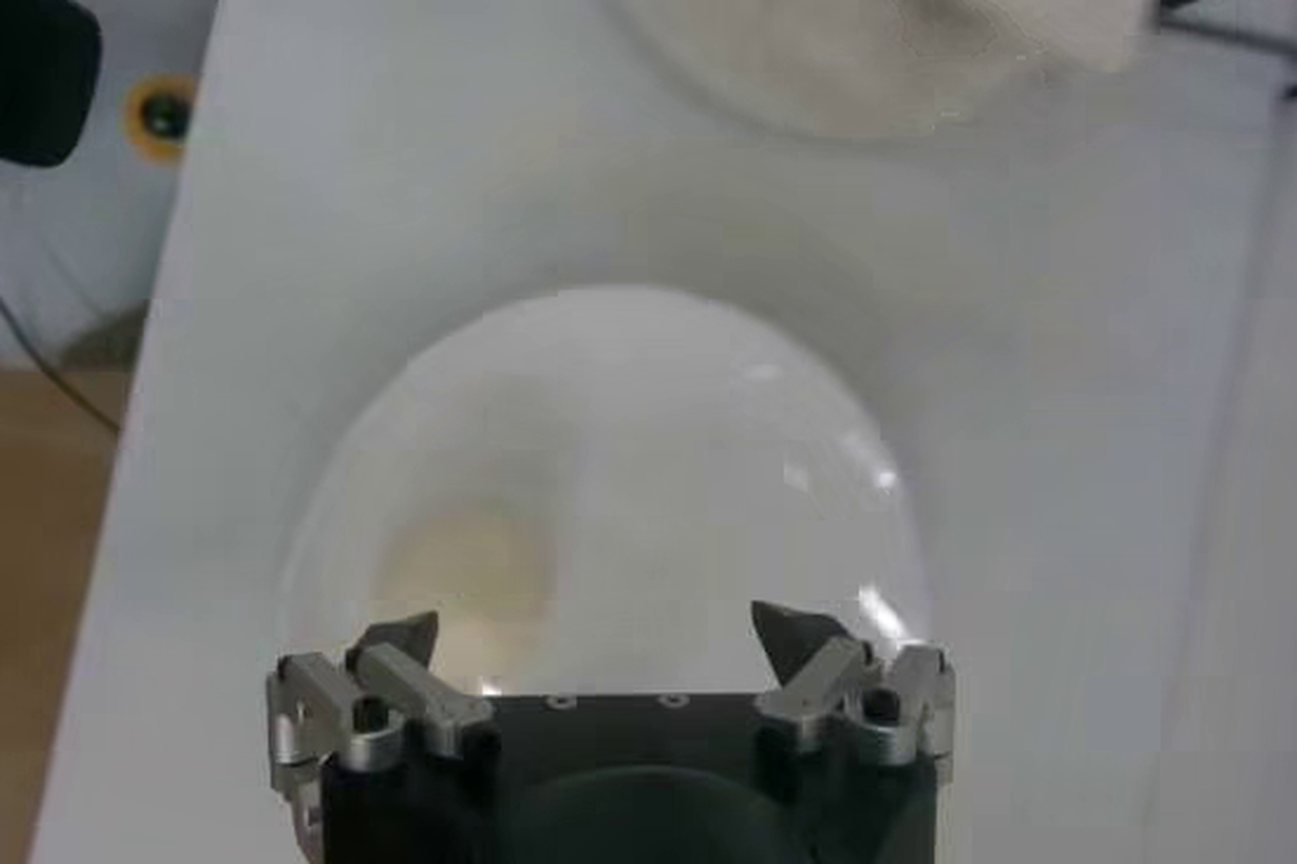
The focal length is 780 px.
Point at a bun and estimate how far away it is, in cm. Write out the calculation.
Pixel: (476, 575)
Edges: (407, 534), (534, 644)
Apparent span = sqrt((534 - 407)^2 + (644 - 534)^2) = 168 px
Actual span ≈ 8.0 cm
Distance = focal length * actual span / apparent span = 780 * 8.0 / 168 = 37.1 cm
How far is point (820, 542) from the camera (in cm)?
39.5
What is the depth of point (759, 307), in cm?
39.7
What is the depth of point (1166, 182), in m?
0.448
